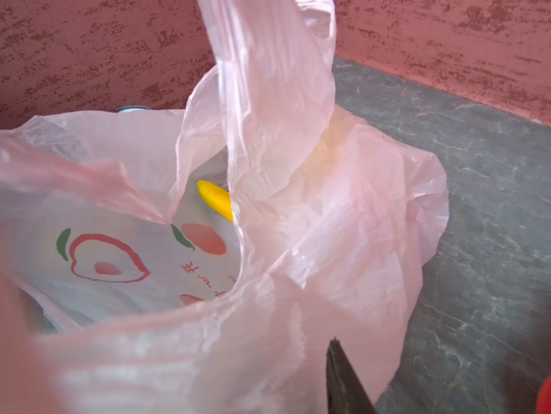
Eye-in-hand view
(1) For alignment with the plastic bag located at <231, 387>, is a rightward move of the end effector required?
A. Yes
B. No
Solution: B.
